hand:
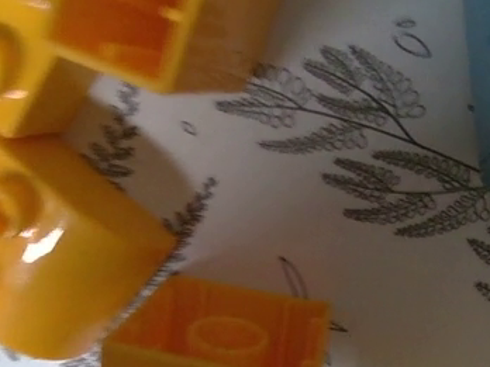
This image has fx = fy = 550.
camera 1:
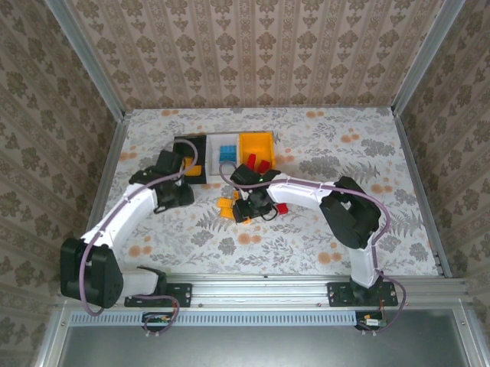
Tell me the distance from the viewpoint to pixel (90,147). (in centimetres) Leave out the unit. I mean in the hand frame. 10.5
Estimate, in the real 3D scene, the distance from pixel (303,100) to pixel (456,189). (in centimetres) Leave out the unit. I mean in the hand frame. 2.9
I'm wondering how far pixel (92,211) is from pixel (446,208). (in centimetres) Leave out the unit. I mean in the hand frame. 5.9
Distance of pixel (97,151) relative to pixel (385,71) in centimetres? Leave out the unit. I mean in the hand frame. 5.3
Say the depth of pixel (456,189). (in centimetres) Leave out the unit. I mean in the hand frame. 9.3
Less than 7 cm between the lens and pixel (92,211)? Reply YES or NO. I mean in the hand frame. NO
